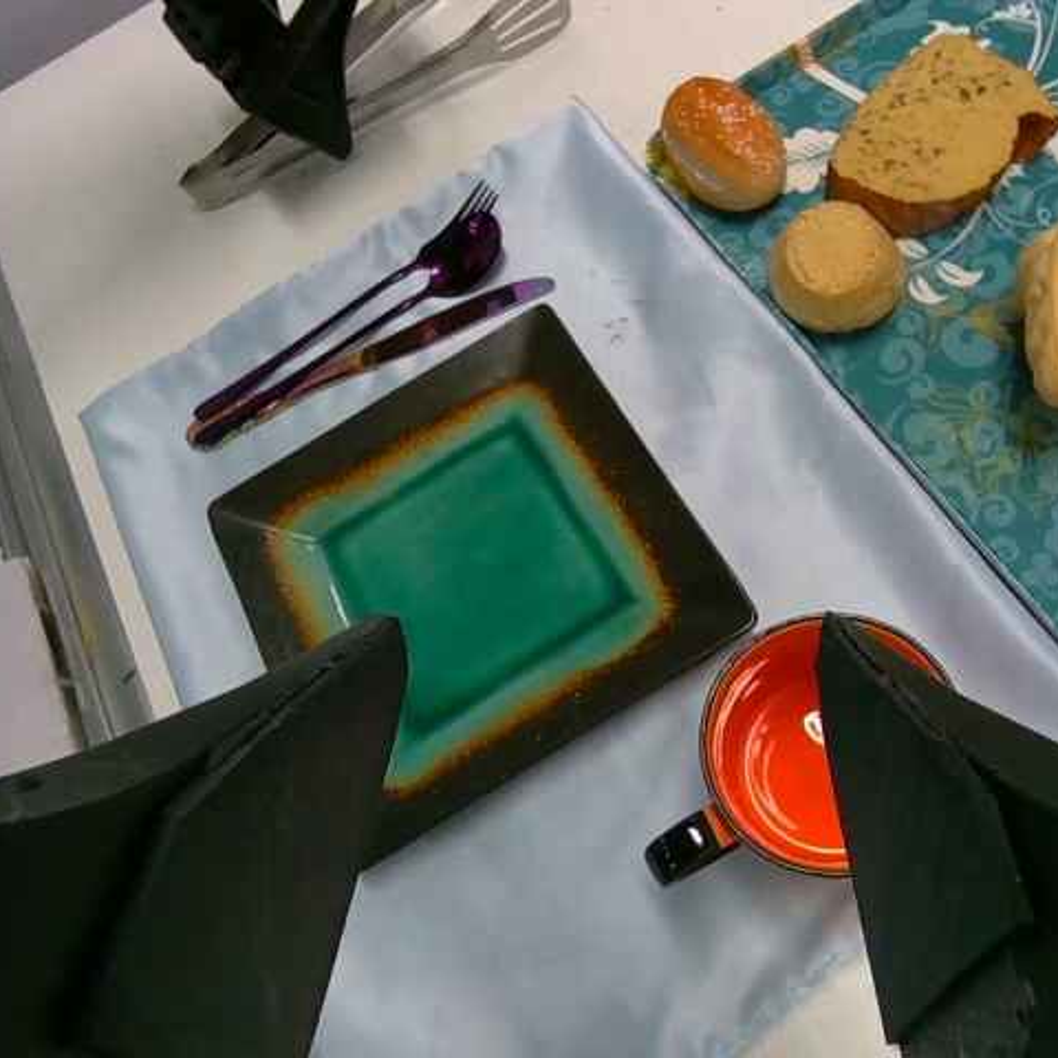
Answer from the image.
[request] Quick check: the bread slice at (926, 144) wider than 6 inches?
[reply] no
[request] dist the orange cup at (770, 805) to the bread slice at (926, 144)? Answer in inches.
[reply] approximately 13.2 inches
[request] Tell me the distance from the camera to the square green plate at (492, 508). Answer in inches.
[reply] approximately 17.0 inches
